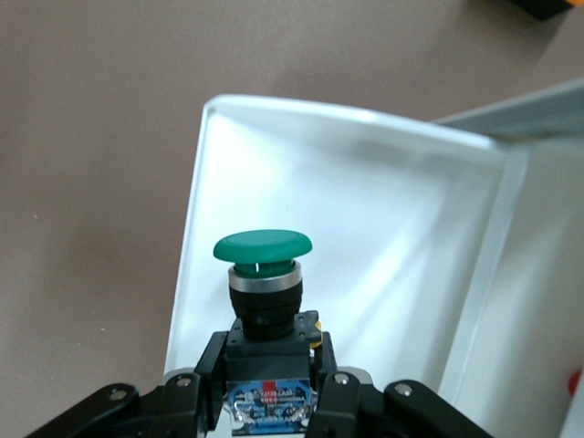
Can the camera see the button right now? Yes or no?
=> yes
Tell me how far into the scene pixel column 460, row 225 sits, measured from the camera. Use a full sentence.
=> From the lens, pixel column 460, row 225 is about 8.7 in away.
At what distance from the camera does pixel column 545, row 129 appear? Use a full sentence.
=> The distance from the camera to pixel column 545, row 129 is 6.6 in.
